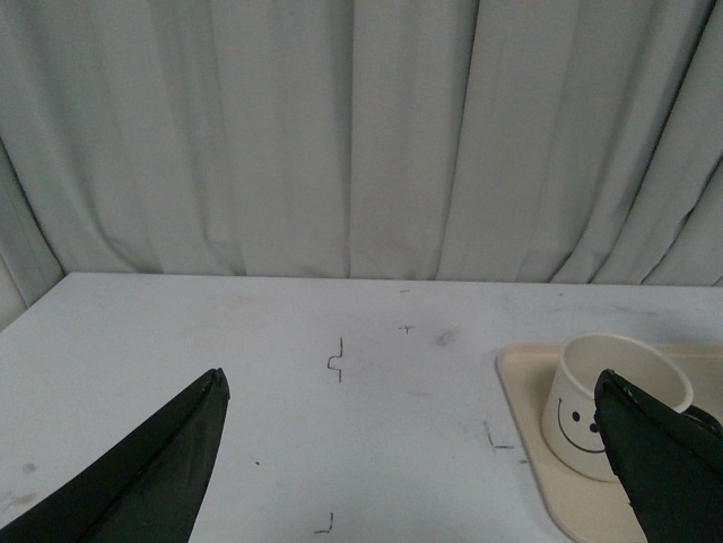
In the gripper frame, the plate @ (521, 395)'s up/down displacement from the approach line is 0.252 metres down.
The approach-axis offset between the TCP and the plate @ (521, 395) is 0.248 metres.
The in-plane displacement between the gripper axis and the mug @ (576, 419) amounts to 0.156 metres to the right and 0.195 metres down.
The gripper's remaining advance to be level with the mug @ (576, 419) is 0.165 metres.
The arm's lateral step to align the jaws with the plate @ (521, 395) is 0.149 metres to the right.
